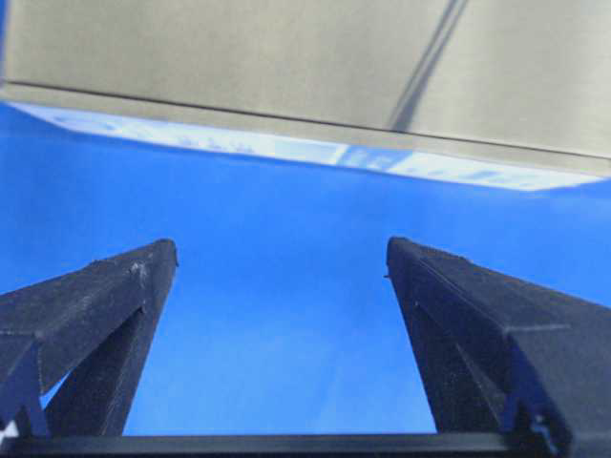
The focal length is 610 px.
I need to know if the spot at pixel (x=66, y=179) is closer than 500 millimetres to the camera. Yes
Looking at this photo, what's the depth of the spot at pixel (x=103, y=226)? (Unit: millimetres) 262 millimetres
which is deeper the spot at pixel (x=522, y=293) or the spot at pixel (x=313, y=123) The spot at pixel (x=313, y=123)
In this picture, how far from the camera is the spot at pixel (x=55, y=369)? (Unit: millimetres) 98 millimetres
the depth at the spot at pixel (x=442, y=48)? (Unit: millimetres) 193 millimetres
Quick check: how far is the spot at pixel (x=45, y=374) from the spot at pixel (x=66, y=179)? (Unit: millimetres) 183 millimetres
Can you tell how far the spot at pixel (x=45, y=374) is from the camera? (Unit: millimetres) 94 millimetres
